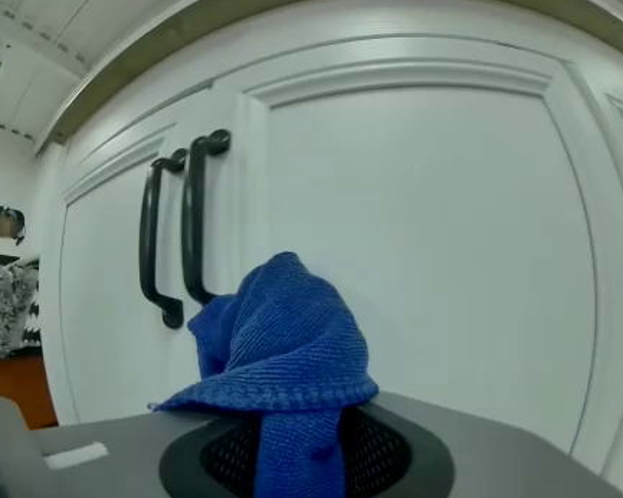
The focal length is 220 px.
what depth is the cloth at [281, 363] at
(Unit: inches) 3 in.
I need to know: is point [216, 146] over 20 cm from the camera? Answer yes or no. No.
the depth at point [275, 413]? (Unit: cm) 6 cm.
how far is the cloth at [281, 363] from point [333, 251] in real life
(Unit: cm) 6 cm.
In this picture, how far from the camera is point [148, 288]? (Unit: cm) 11 cm.
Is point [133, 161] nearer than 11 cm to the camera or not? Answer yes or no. No.
